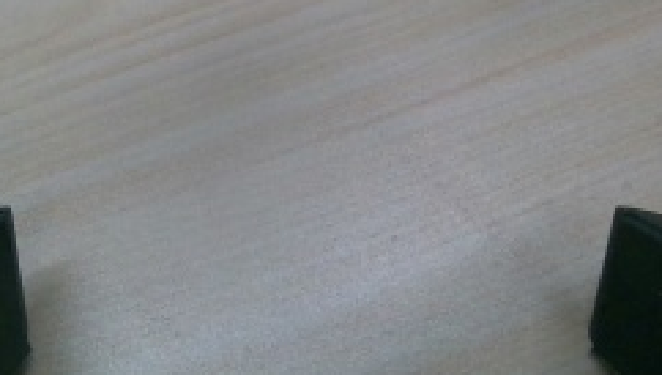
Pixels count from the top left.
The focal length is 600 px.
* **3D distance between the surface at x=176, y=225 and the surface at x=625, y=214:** 7 cm
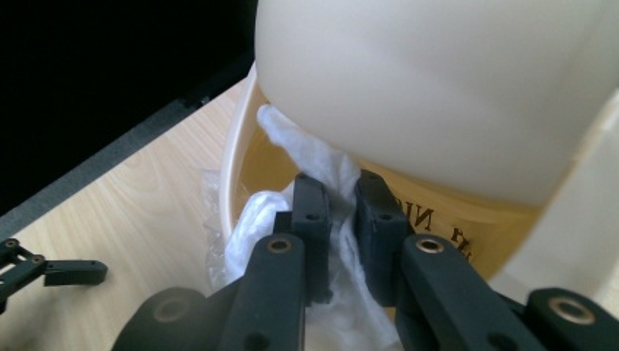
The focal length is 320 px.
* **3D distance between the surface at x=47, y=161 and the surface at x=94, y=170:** 15 cm
